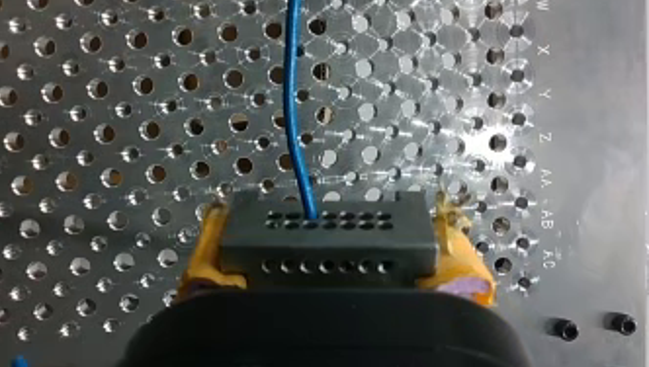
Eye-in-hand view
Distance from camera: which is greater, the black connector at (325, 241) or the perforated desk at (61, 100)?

The perforated desk.

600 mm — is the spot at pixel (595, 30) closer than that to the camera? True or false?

True.

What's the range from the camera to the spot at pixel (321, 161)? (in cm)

About 27.4 cm.

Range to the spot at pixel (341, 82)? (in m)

About 0.269 m.

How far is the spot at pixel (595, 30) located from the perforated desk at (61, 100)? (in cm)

About 24.5 cm.

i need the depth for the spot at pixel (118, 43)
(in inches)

About 10.3 in.

